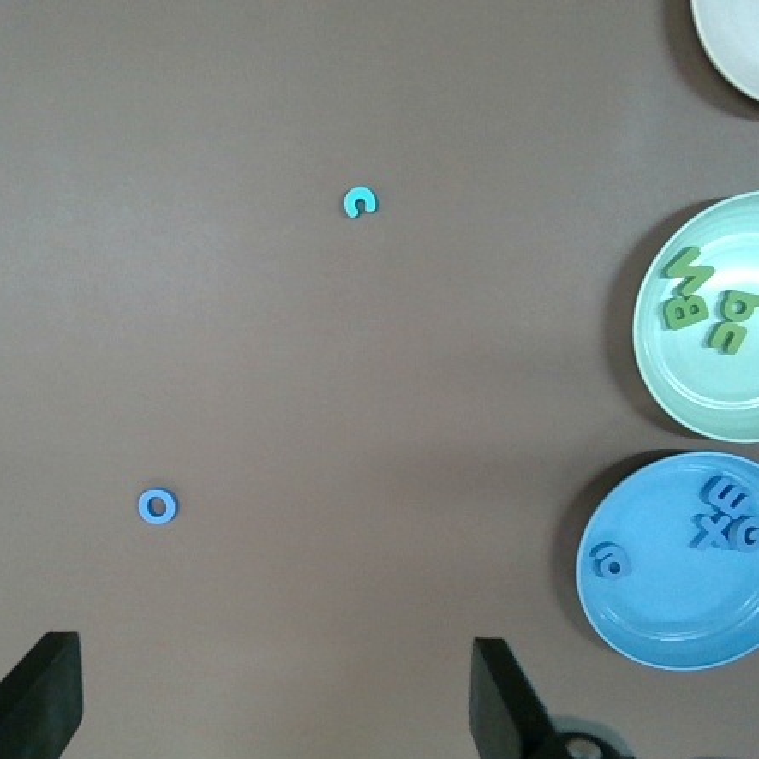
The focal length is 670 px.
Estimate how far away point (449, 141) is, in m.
0.525
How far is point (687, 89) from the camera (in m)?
0.513
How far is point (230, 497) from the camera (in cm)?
58.5
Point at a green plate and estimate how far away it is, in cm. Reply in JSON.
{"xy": [749, 298], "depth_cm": 53.2}
